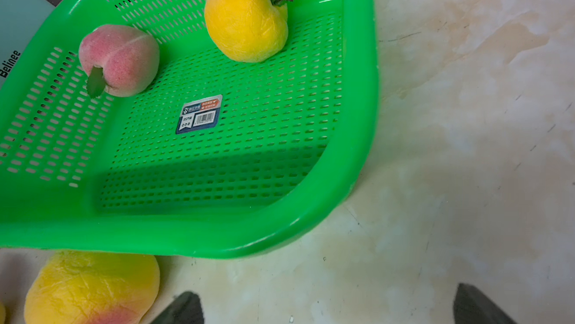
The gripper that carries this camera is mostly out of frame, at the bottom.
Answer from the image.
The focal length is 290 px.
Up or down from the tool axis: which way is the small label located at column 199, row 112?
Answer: In the gripper's own frame, the vertical direction toward the small label located at column 199, row 112 is down.
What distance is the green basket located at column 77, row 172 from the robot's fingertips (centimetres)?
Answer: Distance is 34.7 centimetres.
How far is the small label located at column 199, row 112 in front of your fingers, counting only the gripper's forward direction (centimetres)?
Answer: About 21.9 centimetres along the axis.
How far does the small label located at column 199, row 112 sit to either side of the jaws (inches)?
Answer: Roughly 5.3 inches to the left.
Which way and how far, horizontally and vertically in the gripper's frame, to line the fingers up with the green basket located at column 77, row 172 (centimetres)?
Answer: The gripper should go 27.1 centimetres to the left and 8.1 centimetres down.
